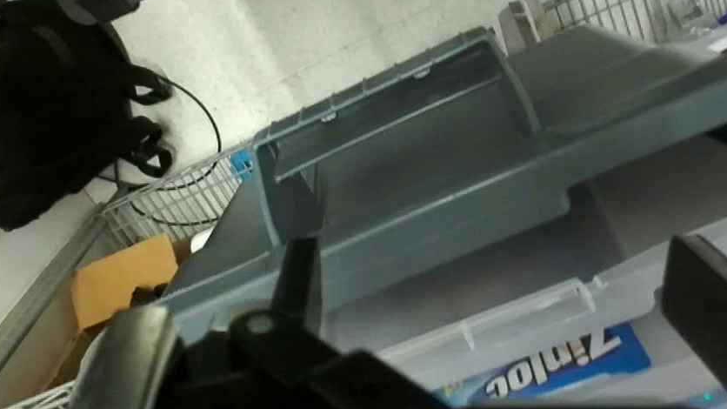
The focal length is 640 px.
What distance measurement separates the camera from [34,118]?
99.2 cm

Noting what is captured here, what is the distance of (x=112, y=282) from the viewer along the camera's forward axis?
1.12 meters

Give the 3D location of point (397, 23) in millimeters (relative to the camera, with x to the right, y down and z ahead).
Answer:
(63, -330, 1159)

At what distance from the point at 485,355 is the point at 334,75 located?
98.2cm

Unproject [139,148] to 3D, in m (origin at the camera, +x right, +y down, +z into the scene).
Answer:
(-0.421, -0.106, 1.213)

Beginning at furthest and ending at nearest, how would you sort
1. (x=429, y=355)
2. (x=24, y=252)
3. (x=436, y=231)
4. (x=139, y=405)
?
(x=24, y=252), (x=429, y=355), (x=436, y=231), (x=139, y=405)

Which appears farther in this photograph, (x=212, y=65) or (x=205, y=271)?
(x=212, y=65)

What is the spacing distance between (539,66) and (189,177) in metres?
0.99

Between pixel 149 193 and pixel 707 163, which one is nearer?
pixel 707 163

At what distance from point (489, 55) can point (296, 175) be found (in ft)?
0.42

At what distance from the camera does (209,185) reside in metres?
1.31

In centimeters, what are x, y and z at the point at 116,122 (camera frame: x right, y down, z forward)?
(-44.5, -14.9, 116.4)

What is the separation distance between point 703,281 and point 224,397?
3.93 inches

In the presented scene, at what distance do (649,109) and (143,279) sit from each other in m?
1.02

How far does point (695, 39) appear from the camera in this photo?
951mm

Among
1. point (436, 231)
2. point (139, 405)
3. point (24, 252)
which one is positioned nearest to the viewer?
point (139, 405)

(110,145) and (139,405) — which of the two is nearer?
(139,405)

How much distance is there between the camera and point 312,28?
1.17m

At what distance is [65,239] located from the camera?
120.9cm

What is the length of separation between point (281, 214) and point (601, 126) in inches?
6.34

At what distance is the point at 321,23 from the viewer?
3.836 feet

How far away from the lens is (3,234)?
107.0 centimetres

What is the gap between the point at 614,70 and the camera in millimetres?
348
